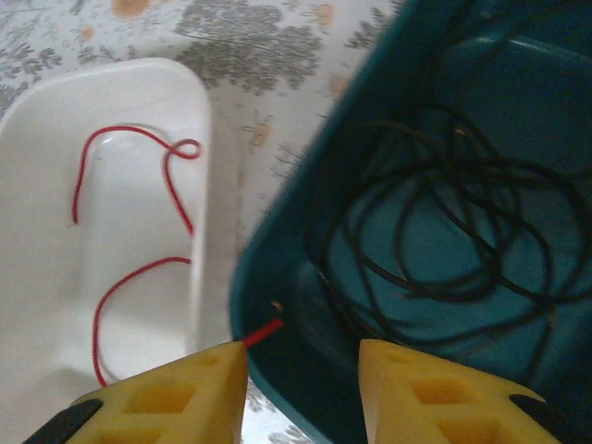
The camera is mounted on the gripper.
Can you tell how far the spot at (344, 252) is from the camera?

approximately 220 mm

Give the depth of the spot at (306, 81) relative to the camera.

approximately 250 mm

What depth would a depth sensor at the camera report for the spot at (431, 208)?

approximately 210 mm

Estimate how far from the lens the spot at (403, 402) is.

approximately 61 mm

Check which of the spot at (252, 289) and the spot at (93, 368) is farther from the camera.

the spot at (93, 368)

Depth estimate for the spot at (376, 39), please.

approximately 240 mm

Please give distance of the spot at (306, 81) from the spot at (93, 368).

approximately 254 mm

